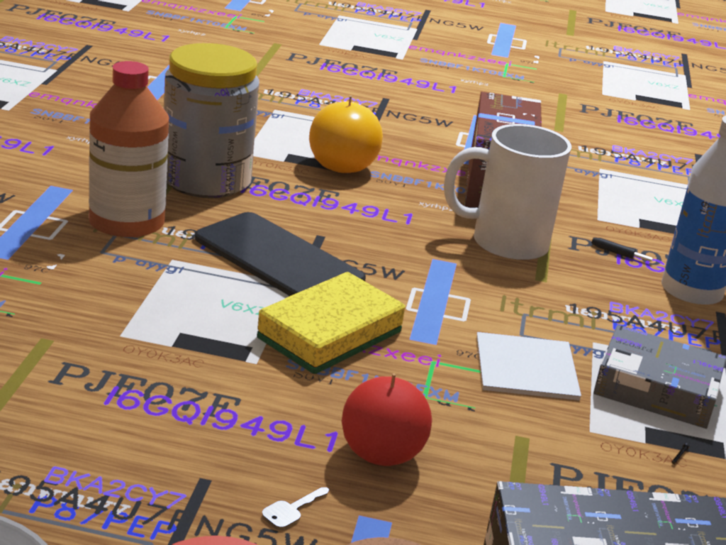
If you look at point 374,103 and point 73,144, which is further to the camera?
point 374,103

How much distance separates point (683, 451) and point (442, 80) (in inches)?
28.75

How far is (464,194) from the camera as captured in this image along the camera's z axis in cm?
124.4

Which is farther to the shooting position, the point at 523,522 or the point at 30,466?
the point at 30,466

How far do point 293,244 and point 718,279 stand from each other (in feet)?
1.236

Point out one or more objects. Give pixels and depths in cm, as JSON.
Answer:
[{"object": "jar", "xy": [210, 119], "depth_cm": 112.3}, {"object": "sponge", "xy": [330, 322], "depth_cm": 95.3}]

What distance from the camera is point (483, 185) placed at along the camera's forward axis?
113.6 centimetres

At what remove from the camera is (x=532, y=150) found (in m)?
1.155

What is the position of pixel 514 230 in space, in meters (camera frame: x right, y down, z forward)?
(0.137, -0.038, 1.122)

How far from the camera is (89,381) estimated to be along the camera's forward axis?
0.896 m

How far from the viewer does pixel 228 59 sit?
1139 mm

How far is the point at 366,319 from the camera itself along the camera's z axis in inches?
37.92

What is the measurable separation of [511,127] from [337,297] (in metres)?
0.269

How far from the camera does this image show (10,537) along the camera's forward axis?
724 mm

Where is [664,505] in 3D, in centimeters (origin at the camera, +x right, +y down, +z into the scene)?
(18.6, 14.4, 76.3)

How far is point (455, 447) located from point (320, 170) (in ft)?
1.478

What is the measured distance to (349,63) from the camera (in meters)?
1.532
